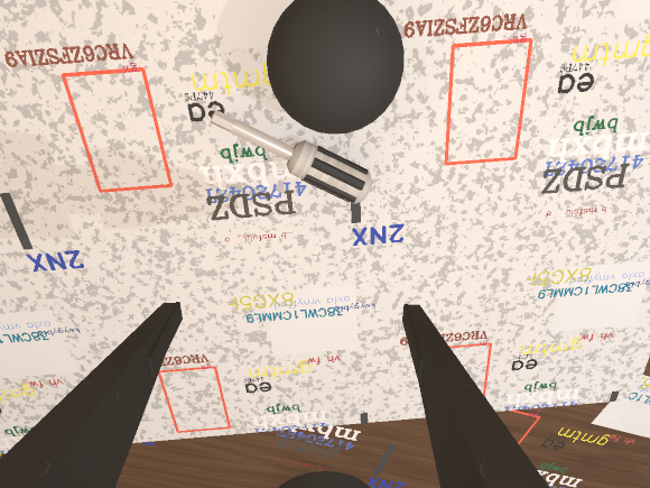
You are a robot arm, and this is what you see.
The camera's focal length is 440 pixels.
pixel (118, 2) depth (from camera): 0.196m
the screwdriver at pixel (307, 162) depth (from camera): 0.213m
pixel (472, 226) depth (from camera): 0.253m
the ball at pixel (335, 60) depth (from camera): 0.158m
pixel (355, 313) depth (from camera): 0.277m
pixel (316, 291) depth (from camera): 0.268m
